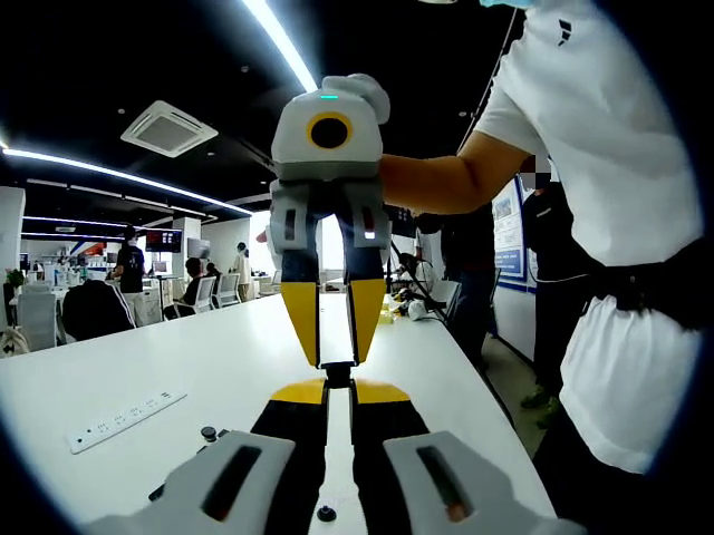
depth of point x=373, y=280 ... 5.2 in
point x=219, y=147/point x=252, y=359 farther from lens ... Point x=219, y=147
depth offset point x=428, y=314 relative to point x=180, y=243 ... -75.9 in
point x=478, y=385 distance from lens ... 14.9 in
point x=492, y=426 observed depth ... 9.6 in
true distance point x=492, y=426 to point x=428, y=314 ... 32.1 in
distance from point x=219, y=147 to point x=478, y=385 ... 168.2 in
